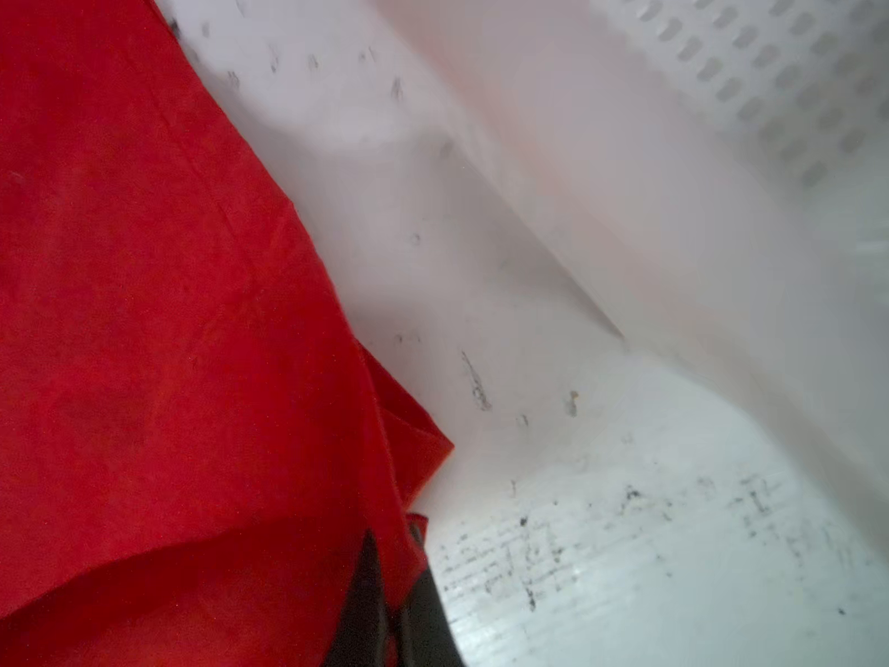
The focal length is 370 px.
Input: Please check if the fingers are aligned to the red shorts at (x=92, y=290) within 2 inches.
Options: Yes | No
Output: No
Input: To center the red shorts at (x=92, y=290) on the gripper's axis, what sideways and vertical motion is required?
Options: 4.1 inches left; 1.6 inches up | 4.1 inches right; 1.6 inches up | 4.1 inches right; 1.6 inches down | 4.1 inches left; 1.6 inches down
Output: 4.1 inches left; 1.6 inches up
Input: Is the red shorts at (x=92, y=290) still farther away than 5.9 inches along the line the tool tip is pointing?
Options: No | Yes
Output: No
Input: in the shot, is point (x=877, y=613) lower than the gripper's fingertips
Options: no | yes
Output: yes
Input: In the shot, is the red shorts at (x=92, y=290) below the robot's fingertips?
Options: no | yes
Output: no
